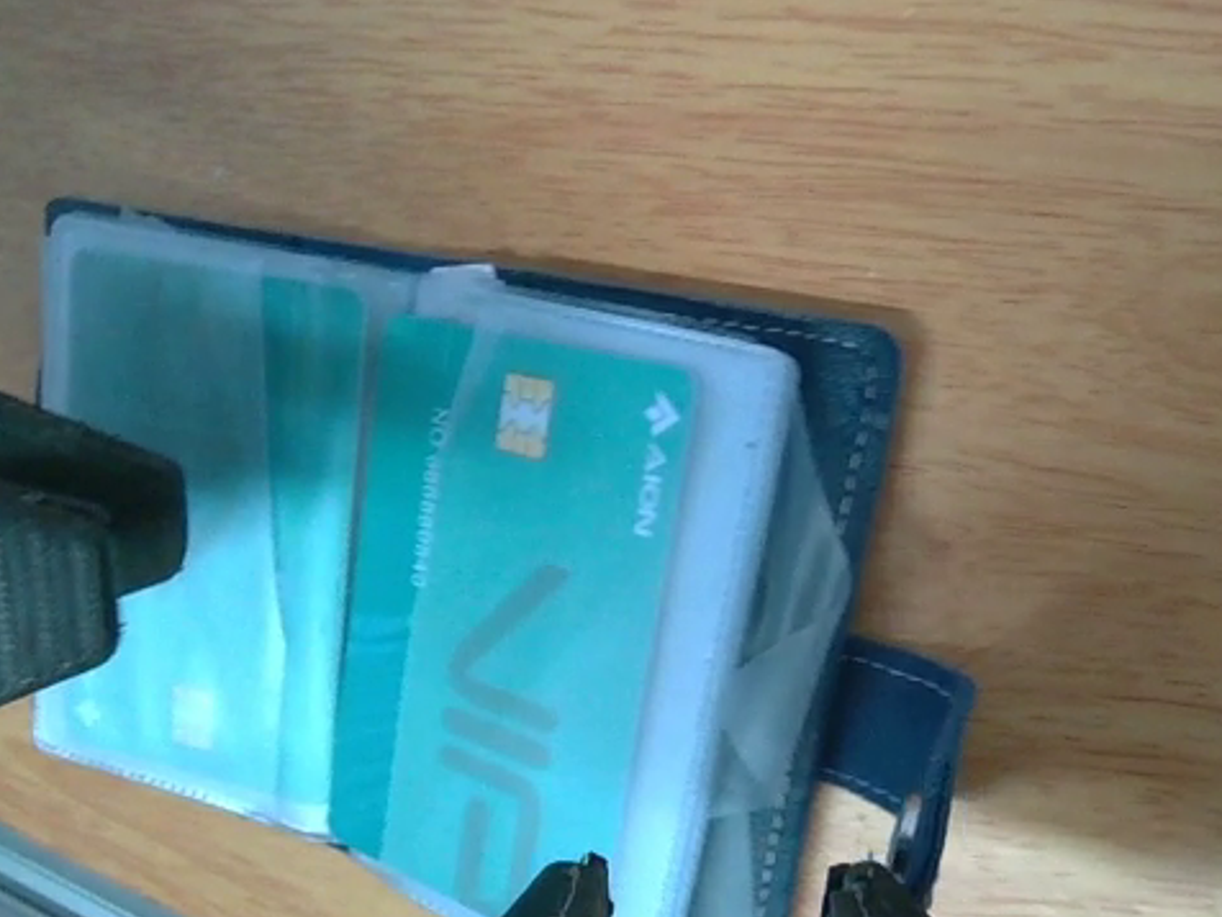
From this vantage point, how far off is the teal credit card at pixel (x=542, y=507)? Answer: 14.0 centimeters
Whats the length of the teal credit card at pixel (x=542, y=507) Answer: 8.5 centimeters
